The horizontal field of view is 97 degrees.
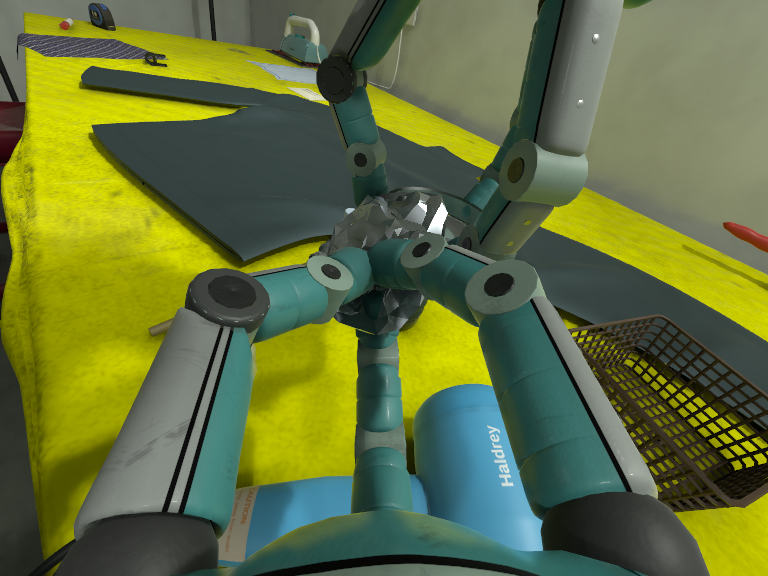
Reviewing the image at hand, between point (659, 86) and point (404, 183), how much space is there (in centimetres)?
67.2

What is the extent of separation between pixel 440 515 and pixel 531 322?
14.3 cm

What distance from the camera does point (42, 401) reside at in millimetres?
218

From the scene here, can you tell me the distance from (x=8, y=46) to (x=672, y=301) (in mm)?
2933

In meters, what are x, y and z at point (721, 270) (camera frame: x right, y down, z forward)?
(0.616, -0.032, 0.620)

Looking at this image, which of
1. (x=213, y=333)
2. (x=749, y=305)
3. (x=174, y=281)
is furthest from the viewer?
(x=749, y=305)

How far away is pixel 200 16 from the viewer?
6.908ft

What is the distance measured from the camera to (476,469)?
16.9cm

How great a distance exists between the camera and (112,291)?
0.296 metres

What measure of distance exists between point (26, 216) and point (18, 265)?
0.073 meters

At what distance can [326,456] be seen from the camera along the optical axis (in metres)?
0.227

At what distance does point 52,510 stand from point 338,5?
194.8 centimetres

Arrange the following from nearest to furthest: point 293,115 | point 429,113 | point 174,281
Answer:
point 174,281 → point 293,115 → point 429,113

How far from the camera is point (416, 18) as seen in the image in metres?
1.226

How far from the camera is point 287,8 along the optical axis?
187.1cm

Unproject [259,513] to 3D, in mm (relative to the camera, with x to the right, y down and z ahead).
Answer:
(-62, 113, 169)

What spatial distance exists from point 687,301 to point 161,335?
62.1cm

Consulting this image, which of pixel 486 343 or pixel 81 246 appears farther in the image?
pixel 81 246

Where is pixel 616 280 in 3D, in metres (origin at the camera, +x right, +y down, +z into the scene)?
(0.316, -0.010, 0.462)

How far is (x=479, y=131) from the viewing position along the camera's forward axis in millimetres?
1142

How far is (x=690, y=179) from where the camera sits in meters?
0.761

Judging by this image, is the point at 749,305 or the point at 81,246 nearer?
the point at 81,246

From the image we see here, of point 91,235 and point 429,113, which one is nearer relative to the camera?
point 91,235
